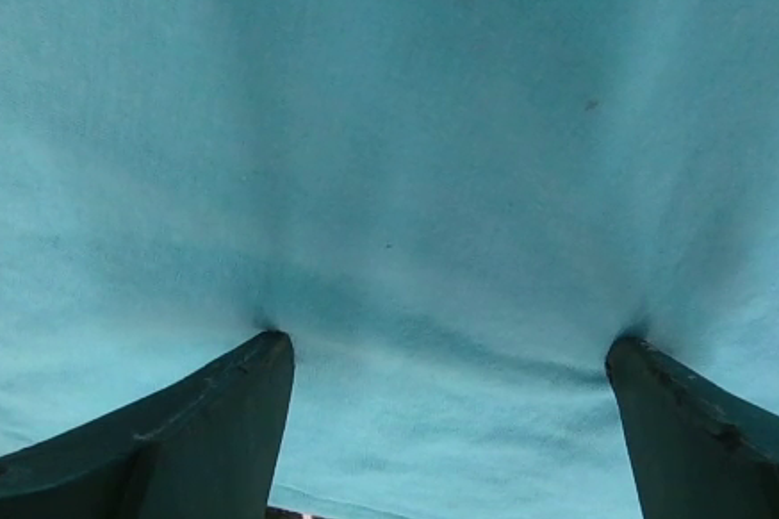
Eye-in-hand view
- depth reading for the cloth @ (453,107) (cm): 11.4
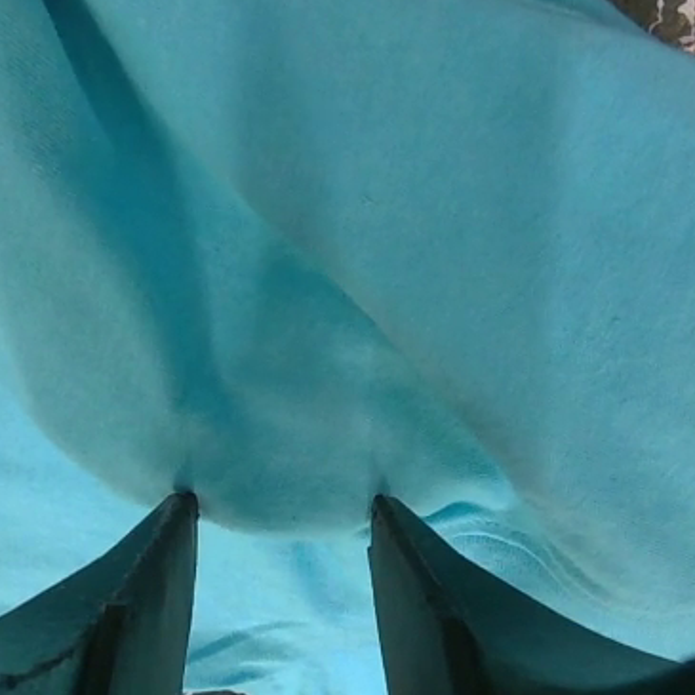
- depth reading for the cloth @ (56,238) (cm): 12.7
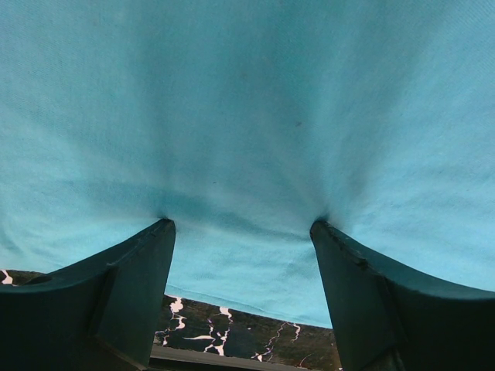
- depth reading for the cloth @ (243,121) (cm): 11.4
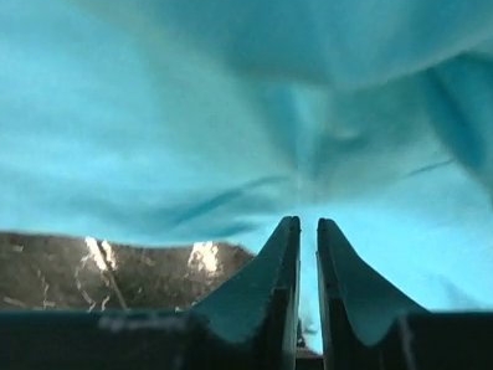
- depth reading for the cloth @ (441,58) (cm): 11.3
